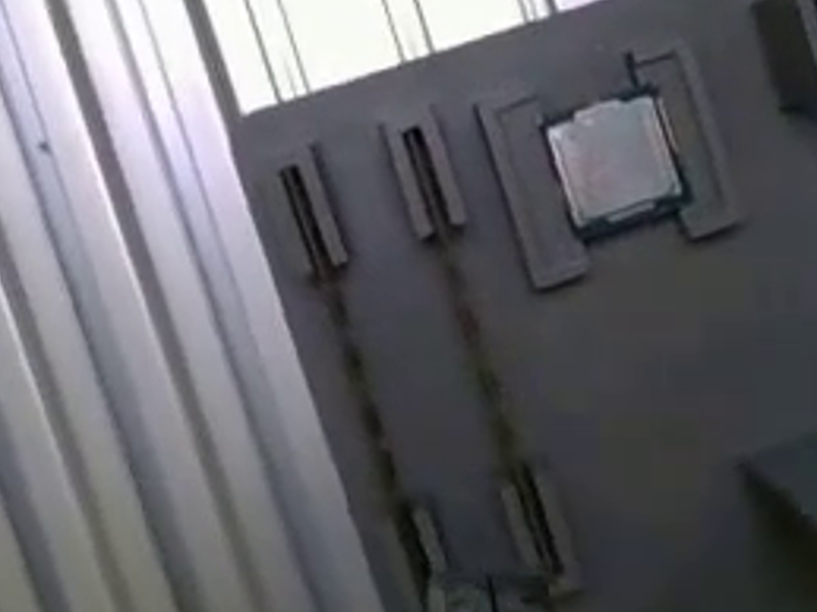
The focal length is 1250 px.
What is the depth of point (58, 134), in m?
0.376
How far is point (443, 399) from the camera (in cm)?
37.2
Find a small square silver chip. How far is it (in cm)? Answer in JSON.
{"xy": [610, 149], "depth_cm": 35.9}
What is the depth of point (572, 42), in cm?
36.8
